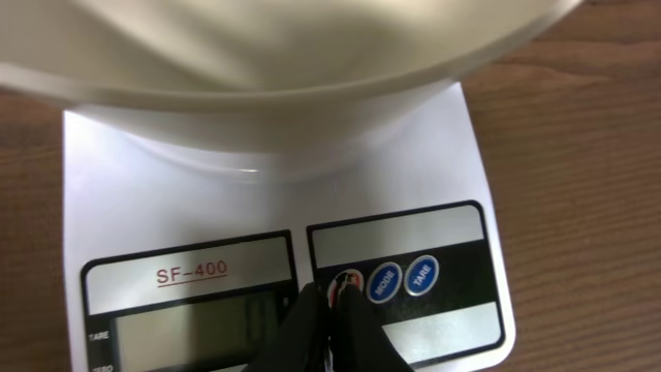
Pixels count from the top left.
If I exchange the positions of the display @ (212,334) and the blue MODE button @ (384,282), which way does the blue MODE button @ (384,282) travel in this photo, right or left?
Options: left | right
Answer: left
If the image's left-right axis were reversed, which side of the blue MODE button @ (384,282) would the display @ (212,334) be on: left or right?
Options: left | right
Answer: right
